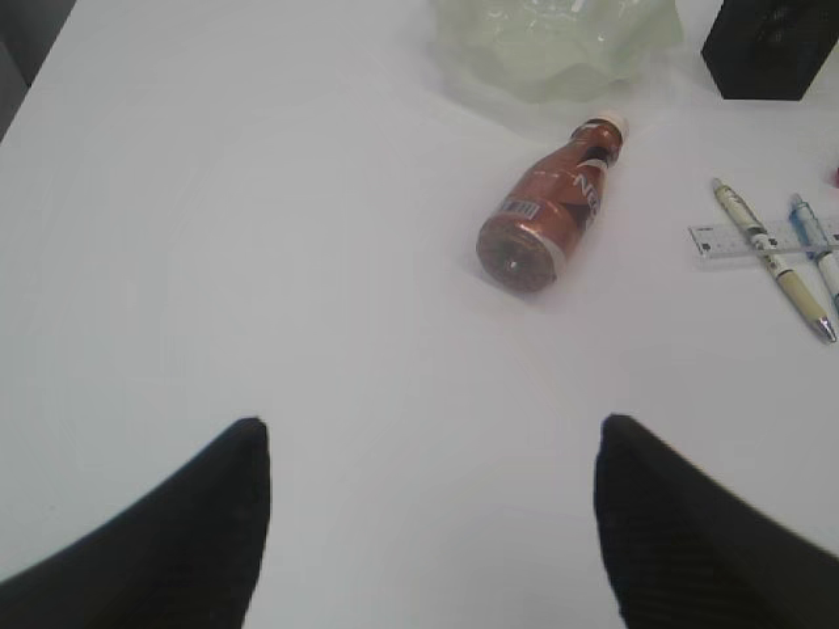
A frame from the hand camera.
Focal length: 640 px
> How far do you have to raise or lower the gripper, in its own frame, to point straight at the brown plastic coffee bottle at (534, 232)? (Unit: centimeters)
down by 3.1 centimeters
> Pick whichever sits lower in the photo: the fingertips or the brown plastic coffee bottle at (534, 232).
the fingertips
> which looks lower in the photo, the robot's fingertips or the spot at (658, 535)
the spot at (658, 535)
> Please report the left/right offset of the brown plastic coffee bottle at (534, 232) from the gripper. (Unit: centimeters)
right by 6.3 centimeters
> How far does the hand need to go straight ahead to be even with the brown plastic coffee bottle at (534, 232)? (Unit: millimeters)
~270 millimeters
